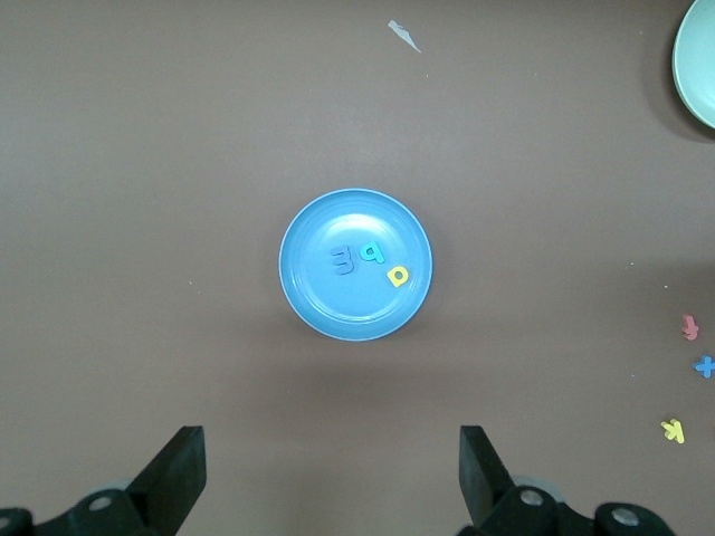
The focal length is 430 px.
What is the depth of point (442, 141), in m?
0.559
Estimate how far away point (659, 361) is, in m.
0.583
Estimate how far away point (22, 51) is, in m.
0.561
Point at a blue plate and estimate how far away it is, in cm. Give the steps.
Position in the image: (355, 254)
Edges: (279, 264), (431, 264)
Size in pixels = 431 - 279 = 152 px
True size ≈ 19.5 cm
Distance from the camera = focal length × true size / size in pixels = 430 × 19.5 / 152 = 55.2 cm
